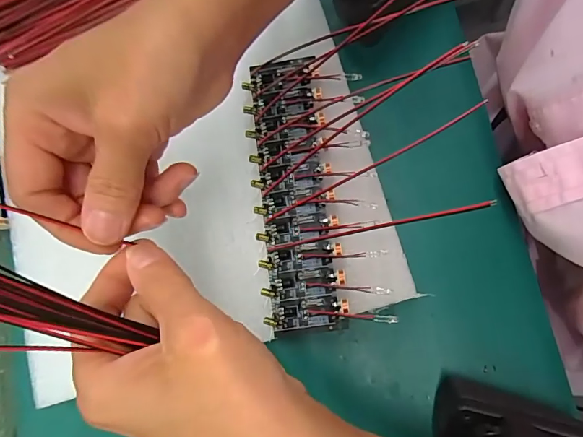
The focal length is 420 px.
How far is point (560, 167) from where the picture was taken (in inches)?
7.68

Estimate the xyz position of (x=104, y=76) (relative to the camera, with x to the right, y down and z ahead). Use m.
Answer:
(-0.063, -0.048, 0.151)

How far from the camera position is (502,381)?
0.214m

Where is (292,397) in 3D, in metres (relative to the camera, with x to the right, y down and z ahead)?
(0.001, 0.063, 0.142)

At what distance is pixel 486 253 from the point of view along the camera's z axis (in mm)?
227

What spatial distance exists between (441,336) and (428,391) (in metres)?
0.031

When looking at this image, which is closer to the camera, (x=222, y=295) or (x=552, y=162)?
(x=552, y=162)

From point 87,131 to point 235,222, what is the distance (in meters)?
0.097

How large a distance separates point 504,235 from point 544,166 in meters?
0.046

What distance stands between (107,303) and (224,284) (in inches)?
3.00

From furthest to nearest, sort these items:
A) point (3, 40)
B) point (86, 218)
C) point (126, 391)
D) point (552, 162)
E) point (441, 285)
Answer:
point (3, 40), point (441, 285), point (552, 162), point (86, 218), point (126, 391)

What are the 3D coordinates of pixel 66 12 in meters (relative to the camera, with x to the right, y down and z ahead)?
(-0.144, -0.132, 0.292)

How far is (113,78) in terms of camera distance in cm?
15.0

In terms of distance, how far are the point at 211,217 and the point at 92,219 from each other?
8.6 cm

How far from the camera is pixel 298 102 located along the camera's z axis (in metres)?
0.255

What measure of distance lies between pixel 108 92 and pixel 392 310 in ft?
0.555

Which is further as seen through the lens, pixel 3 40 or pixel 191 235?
pixel 3 40

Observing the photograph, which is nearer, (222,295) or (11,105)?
(11,105)

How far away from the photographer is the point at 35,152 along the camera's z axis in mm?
161

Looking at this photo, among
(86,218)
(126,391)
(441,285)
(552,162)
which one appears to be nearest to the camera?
(126,391)

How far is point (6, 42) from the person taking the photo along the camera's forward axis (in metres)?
0.293

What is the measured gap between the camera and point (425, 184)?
0.245 m

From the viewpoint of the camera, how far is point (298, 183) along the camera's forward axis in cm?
24.4
